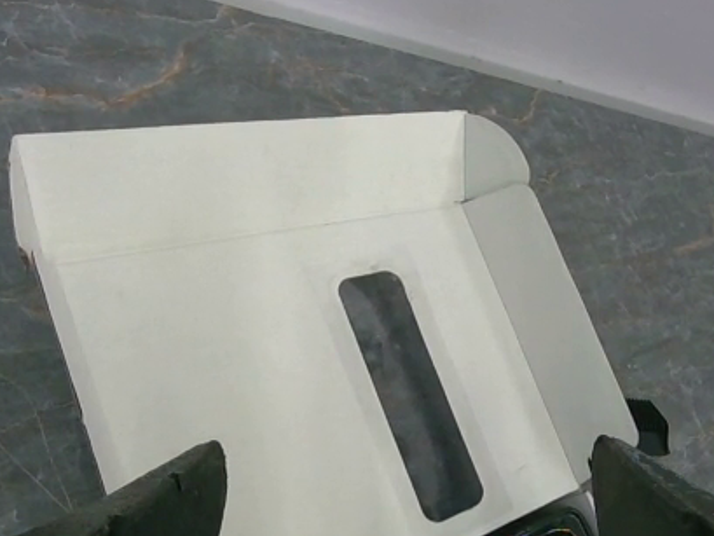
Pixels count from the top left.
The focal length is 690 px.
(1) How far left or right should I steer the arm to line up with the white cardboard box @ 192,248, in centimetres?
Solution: left: 11.7
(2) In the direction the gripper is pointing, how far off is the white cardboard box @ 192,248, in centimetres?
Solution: 20.2
